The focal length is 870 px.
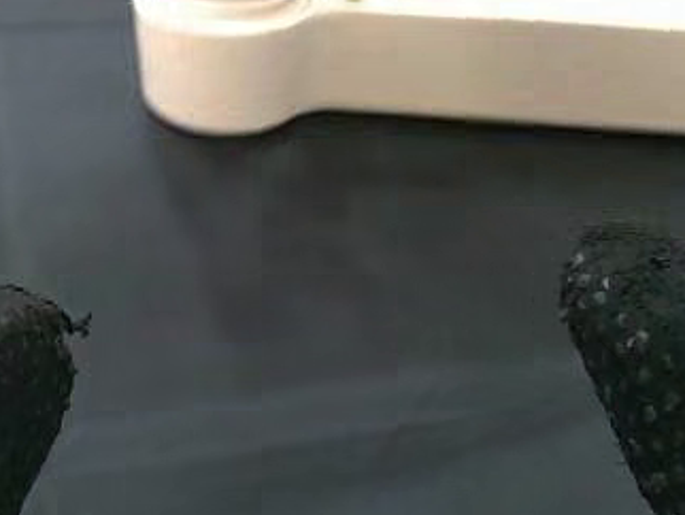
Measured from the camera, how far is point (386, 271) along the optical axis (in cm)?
23.6

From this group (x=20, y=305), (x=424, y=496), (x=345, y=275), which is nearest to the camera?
(x=20, y=305)

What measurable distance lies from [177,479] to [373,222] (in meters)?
0.100

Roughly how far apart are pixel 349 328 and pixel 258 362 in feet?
0.085

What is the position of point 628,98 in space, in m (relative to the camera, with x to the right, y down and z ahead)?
(0.090, -0.050, 0.284)

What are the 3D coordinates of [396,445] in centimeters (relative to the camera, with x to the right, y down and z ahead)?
(1.1, 4.1, 19.5)

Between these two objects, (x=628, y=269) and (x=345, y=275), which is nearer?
(x=628, y=269)

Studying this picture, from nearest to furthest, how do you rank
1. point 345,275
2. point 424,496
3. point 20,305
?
point 20,305, point 424,496, point 345,275

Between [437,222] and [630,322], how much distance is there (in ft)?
0.548

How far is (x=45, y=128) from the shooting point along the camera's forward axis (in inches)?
10.53

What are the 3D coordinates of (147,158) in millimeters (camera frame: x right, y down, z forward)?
(-60, -30, 261)

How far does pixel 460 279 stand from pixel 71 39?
17.4 cm

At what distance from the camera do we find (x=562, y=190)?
274 mm

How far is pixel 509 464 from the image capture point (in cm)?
19.7

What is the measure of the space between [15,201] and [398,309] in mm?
111

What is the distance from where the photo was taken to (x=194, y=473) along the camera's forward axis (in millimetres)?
182

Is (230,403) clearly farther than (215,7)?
No

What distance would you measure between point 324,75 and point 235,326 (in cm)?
10.2

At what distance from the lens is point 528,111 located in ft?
0.946

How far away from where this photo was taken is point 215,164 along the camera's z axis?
263 millimetres

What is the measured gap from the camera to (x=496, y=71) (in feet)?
0.911

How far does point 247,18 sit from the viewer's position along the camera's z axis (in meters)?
0.256

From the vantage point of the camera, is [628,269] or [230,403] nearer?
[628,269]
